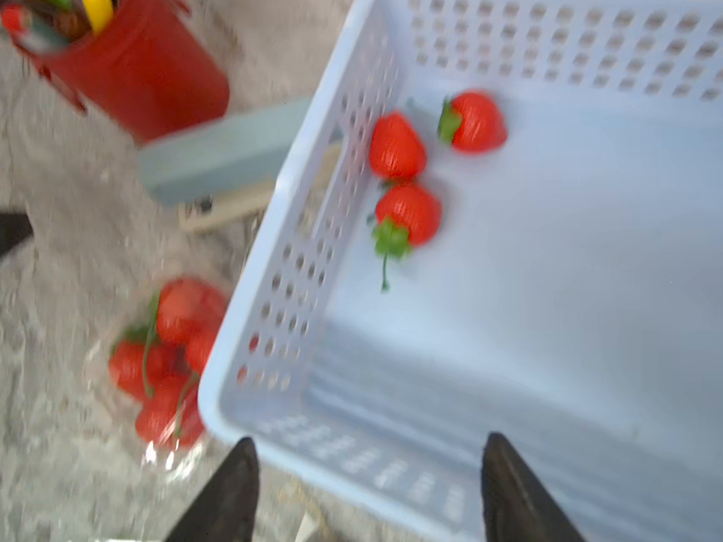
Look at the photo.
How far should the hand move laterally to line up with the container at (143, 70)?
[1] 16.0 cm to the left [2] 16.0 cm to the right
1
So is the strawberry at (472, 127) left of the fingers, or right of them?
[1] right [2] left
1
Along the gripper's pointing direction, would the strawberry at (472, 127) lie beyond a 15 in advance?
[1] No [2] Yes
1
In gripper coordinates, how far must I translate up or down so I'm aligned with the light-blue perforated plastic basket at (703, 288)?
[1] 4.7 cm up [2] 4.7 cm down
2
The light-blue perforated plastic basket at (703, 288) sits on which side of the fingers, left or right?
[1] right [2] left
1
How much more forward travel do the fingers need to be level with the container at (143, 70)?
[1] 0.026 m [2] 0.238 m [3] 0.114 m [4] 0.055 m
2
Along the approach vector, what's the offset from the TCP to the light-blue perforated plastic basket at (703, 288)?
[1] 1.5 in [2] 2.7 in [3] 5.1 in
3
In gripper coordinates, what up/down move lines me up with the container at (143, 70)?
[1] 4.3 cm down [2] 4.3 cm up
2
